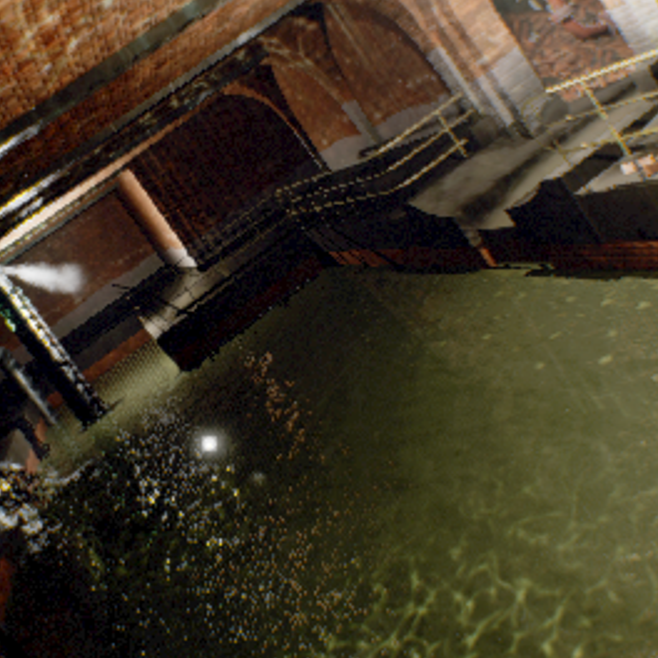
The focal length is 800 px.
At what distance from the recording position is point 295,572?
17969 mm

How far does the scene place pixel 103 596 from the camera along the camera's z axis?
63.6ft

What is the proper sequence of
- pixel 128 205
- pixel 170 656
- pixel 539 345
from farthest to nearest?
pixel 128 205, pixel 170 656, pixel 539 345

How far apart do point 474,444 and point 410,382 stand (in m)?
4.38

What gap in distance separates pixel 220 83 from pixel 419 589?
1170 cm

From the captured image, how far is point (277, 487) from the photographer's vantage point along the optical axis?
21.2 metres

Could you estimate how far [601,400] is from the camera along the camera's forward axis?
46.9 feet

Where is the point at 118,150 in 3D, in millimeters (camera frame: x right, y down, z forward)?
(-4954, -4173, 17835)

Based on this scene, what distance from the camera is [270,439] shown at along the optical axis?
73.2 feet

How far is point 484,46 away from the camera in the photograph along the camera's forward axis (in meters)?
14.3

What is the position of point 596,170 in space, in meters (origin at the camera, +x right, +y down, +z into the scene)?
(3.20, -1.99, 10.41)

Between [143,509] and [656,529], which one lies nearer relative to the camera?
[656,529]

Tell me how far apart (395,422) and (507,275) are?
8.38 meters

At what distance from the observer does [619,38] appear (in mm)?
16818

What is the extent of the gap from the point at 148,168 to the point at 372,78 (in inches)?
314

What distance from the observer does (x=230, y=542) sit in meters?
20.3

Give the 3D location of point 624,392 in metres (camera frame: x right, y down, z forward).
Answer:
(4.43, 0.92, 13.45)

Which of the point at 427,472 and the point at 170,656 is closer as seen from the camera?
the point at 170,656

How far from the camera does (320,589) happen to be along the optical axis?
16791mm

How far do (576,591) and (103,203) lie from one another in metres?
25.0

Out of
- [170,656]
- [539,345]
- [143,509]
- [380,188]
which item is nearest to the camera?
[539,345]

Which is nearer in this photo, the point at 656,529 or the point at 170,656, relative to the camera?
the point at 656,529

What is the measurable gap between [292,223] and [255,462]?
6940 millimetres
